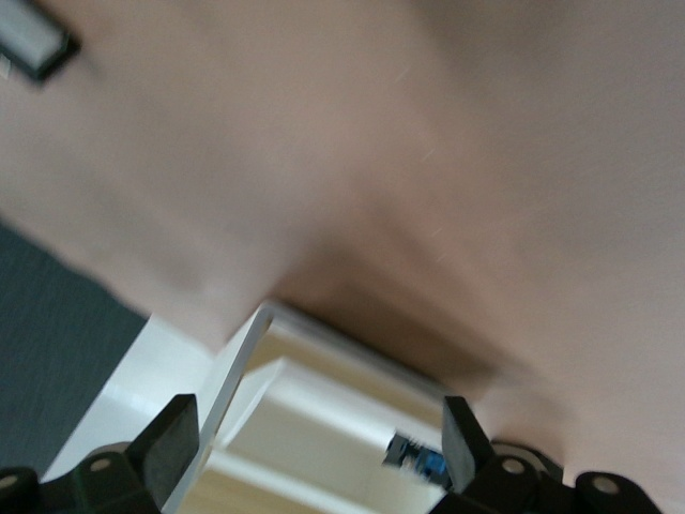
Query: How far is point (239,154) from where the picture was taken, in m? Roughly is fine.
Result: Around 0.26 meters
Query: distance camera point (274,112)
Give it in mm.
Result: Around 215 millimeters
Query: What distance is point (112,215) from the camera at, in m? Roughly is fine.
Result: Around 0.43 meters
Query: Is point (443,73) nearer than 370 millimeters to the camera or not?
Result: Yep
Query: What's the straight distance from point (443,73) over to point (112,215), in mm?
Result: Around 386 millimeters
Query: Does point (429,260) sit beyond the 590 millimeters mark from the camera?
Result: Nope
